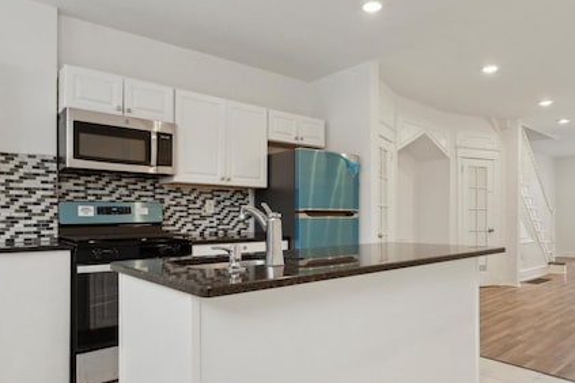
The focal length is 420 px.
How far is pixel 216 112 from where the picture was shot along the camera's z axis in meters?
3.71

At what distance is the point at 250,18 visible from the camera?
10.8 feet

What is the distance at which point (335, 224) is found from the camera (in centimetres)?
392

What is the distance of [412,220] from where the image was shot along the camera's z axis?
6.38 metres

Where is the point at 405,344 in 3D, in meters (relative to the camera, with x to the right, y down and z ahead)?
(0.58, 0.75, 1.98)

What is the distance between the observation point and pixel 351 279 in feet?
5.71

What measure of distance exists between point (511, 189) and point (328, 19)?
4912 millimetres

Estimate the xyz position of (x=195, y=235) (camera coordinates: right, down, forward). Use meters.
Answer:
(-0.84, 0.41, 3.89)

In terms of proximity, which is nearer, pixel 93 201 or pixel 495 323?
pixel 93 201

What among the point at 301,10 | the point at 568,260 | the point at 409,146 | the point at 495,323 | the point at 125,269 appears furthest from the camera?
the point at 568,260

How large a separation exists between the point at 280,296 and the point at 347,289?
351mm

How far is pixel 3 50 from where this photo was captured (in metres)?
2.99

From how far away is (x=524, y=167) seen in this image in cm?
764

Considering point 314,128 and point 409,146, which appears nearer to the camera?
point 314,128

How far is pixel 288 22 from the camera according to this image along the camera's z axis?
3.34 metres

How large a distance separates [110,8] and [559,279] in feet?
25.3

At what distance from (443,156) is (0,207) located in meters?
5.48

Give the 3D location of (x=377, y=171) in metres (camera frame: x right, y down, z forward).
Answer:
(0.91, -0.19, 4.19)

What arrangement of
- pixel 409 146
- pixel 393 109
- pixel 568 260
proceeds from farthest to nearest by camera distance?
pixel 568 260 > pixel 409 146 > pixel 393 109

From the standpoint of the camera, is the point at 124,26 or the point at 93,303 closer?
the point at 93,303

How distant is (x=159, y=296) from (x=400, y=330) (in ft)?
3.74

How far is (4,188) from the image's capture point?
9.59ft

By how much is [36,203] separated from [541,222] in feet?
30.0
